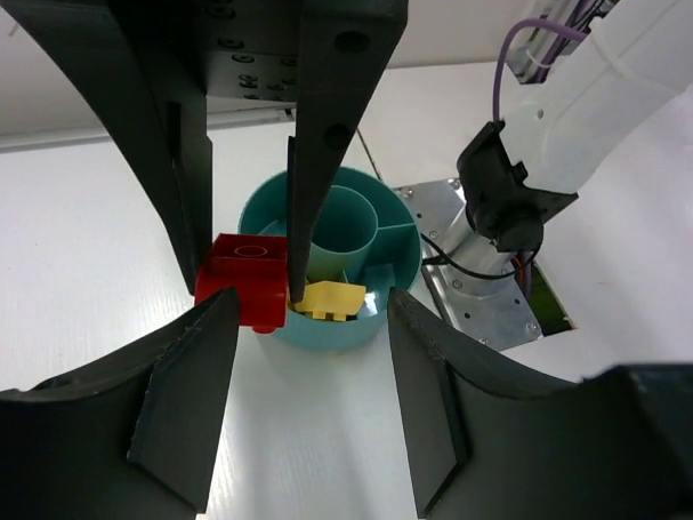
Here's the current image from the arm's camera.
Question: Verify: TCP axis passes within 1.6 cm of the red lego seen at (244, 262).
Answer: no

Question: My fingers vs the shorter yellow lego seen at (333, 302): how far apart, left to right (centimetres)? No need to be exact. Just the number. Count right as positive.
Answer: 1

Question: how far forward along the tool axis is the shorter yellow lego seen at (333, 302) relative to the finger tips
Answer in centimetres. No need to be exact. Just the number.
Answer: 9

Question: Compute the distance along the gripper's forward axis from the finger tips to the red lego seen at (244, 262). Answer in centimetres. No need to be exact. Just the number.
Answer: 2

